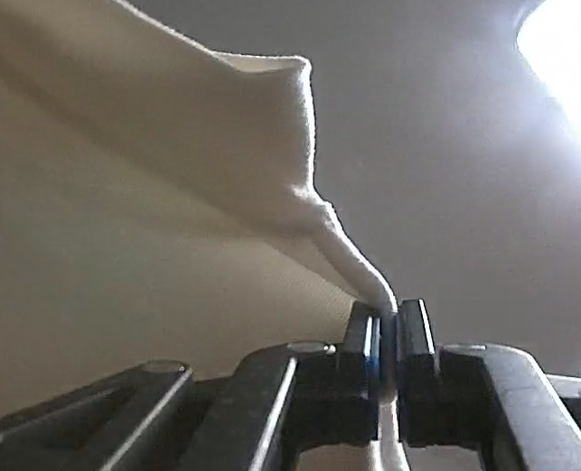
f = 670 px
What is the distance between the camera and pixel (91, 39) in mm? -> 120
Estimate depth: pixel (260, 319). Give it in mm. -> 140
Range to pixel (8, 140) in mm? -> 136
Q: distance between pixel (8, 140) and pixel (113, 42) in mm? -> 36
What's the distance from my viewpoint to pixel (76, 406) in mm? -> 82
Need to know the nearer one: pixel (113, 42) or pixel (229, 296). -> pixel (113, 42)
